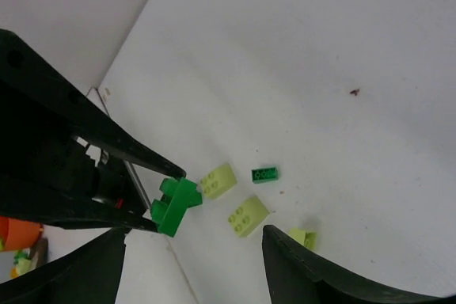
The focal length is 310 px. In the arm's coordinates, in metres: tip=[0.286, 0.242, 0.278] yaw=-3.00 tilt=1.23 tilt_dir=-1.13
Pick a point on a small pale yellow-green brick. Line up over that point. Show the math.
Small pale yellow-green brick: at (219, 180)
Spot straight below the gripper: (348, 252)
Offset right in the picture ~ -0.156 m
Offset up in the picture ~ 0.108 m
Picture right, in the arm's axes = (cos(yaw), sin(yaw)) = (cos(-3.00), sin(-3.00)) = (-0.990, -0.141)
Picture up, in the arm's axes = (-sin(yaw), cos(yaw)) = (0.141, -0.990)
Move = offset right * picture right + offset up * picture up = -0.156 * (-0.990, -0.141) + 0.108 * (0.141, -0.990) = (0.170, -0.085) m
Goal = tip + move = (0.286, 0.242) + (0.170, -0.085) = (0.456, 0.157) m
Length of the move = sqrt(0.170**2 + (-0.085)**2) = 0.190 m
Lined up before moving (within 0.02 m)? 0.190 >= 0.02, so no
